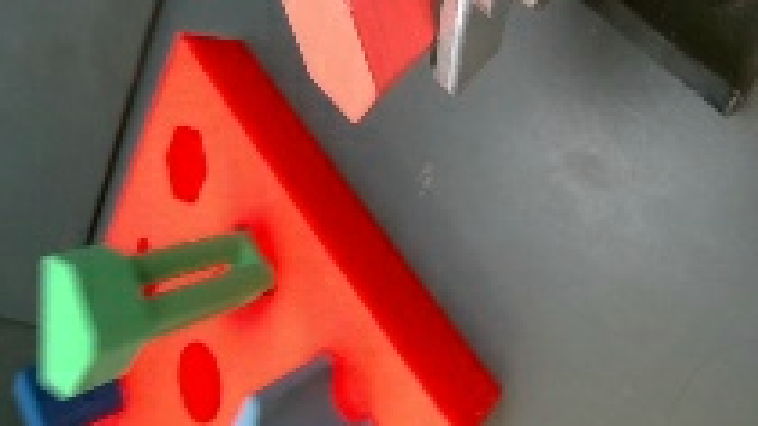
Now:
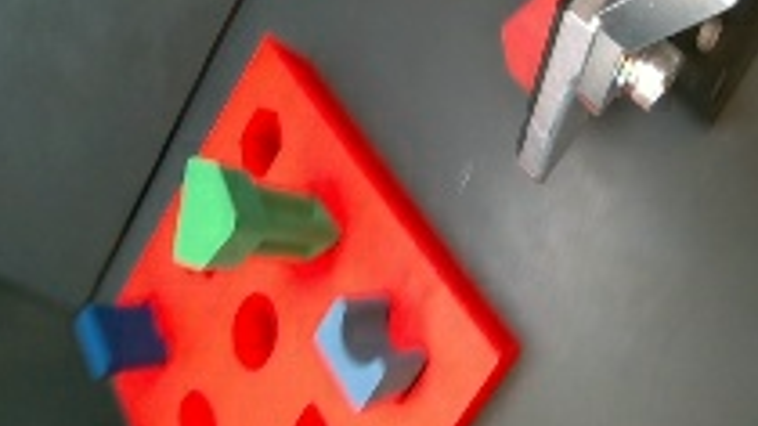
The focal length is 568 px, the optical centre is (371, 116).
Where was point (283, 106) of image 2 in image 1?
[204, 122]
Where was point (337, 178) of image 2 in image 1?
[268, 210]
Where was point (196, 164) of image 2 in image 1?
[53, 265]
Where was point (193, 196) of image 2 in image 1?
[54, 304]
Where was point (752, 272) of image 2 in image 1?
out of view
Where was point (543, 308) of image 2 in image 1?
[526, 344]
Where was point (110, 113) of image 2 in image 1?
[46, 129]
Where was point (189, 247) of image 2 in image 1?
[56, 367]
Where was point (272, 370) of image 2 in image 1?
out of view
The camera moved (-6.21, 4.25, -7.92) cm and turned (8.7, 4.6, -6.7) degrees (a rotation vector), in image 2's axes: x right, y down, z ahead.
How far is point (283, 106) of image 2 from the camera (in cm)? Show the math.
In image 1: (204, 122)
Lens distortion: small
With the camera's turn undone = (204, 122) rotated by (-8.7, -4.6, 6.7) degrees = (146, 187)
Disparity in x = 146 - 283 = -137 px
Pixels from centre = 146 - 371 = -225 px
Depth = (focal length · move right - pixels from centre · move ahead) / disparity = (568 · (-6.21) - (-225) · (-7.92)) / (-137) = (-3527.28 - 1782) / (-137) = -5309.28 / (-137) = 38.8 cm
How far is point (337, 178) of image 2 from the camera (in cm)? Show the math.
In image 1: (268, 210)
Lens distortion: small, but non-square pixels can throw off triangulation
Depth ≈ 36.1 cm
